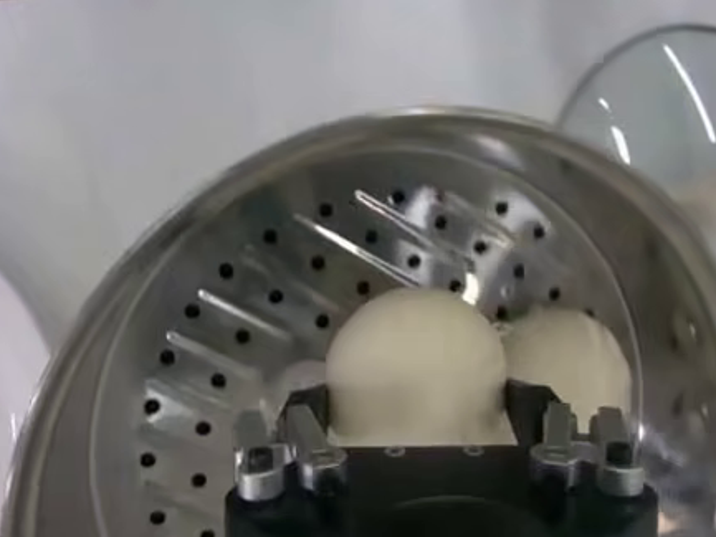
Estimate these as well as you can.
Question: The spot at pixel (x=318, y=116) vs the spot at pixel (x=169, y=479), which is nearer the lens?
Answer: The spot at pixel (x=169, y=479).

Question: Give me the direct distance from the spot at pixel (x=318, y=116) to the spot at pixel (x=682, y=456).
Answer: Around 0.310 m.

Question: Please tell me the depth of the spot at pixel (x=597, y=238) as seen from the camera.
Answer: Around 0.273 m.

Question: Range to the spot at pixel (x=15, y=147)?
Answer: Around 0.359 m.

Question: What's farther from the viewpoint: the spot at pixel (x=182, y=253) or the spot at pixel (x=263, y=137)?
Answer: The spot at pixel (x=263, y=137).

